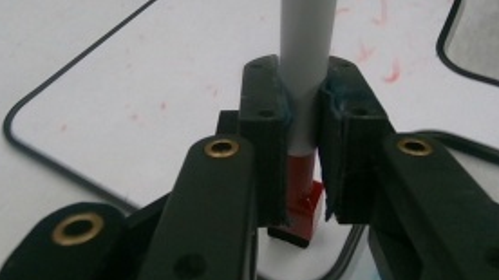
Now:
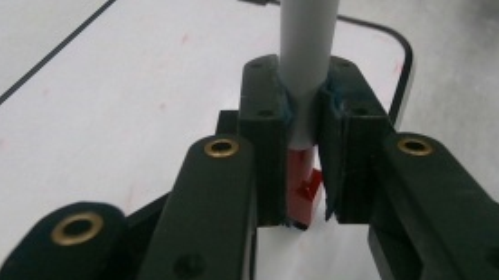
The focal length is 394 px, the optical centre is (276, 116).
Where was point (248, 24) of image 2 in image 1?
out of view
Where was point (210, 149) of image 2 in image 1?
on the gripper
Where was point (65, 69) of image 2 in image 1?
out of view
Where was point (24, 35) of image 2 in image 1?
out of view
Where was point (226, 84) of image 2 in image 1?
hidden
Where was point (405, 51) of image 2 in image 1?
out of view
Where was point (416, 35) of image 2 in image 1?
out of view
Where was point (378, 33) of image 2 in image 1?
out of view
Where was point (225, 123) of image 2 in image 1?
on the gripper
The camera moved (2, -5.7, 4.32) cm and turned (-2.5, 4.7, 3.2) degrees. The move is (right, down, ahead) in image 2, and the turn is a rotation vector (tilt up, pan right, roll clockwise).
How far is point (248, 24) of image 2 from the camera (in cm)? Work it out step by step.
Match in image 1: out of view, so can't triangulate
Depth by eye ≈ 19.8 cm
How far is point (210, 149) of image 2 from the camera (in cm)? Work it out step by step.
Match in image 1: it moves with the camera, so can't triangulate
Depth by eye ≈ 7.7 cm
